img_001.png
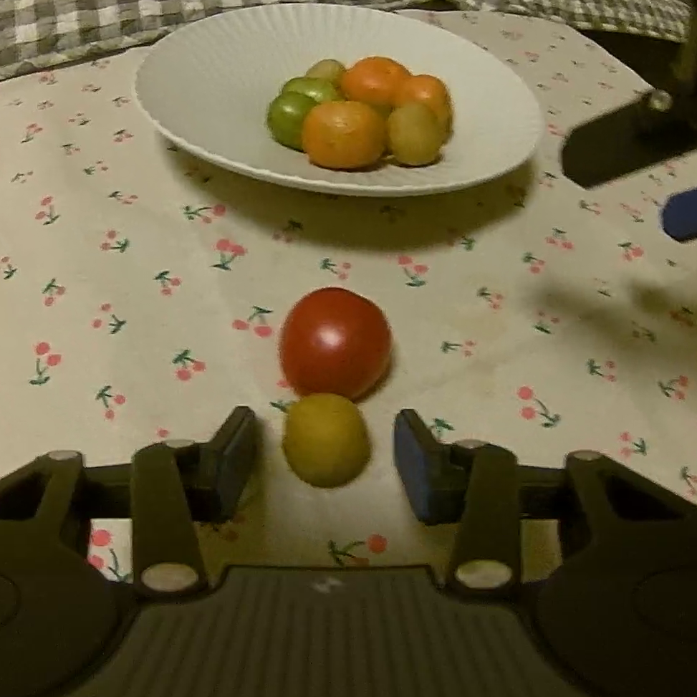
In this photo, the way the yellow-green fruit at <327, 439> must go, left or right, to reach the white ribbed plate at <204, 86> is left.
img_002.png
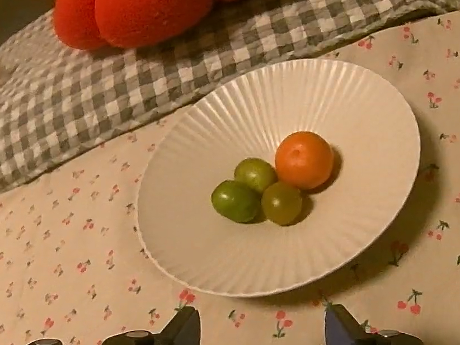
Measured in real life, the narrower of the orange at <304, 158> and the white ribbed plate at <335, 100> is the orange.
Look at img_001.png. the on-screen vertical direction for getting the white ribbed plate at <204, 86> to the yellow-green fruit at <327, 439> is down
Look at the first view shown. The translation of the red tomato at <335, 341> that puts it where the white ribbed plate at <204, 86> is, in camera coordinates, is 2.7 in left, 5.0 in up and 4.1 in forward.
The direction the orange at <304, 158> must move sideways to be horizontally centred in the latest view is left.
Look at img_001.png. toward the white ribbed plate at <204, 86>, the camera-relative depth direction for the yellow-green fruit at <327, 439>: farther
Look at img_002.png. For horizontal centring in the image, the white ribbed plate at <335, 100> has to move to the left.
